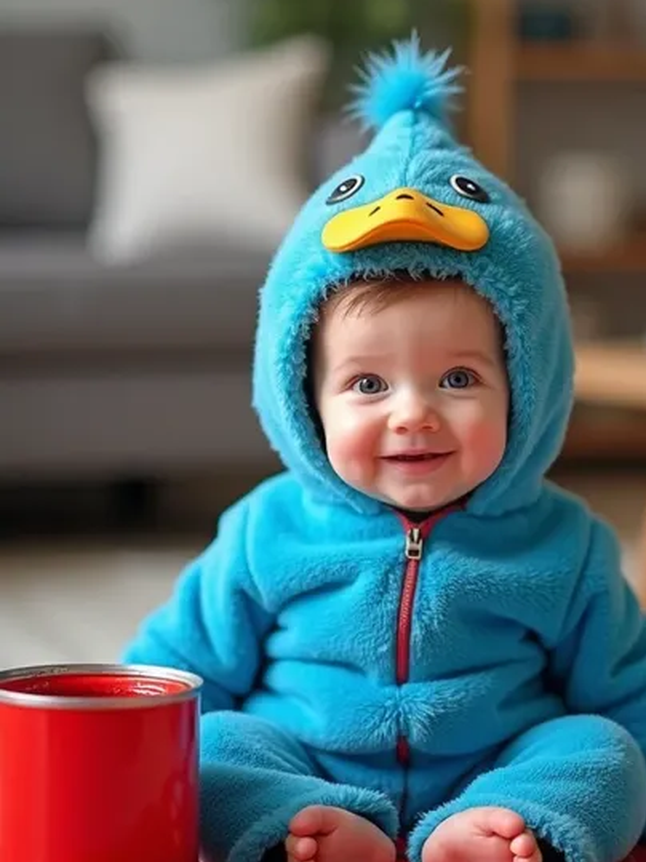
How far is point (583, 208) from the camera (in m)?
4.254
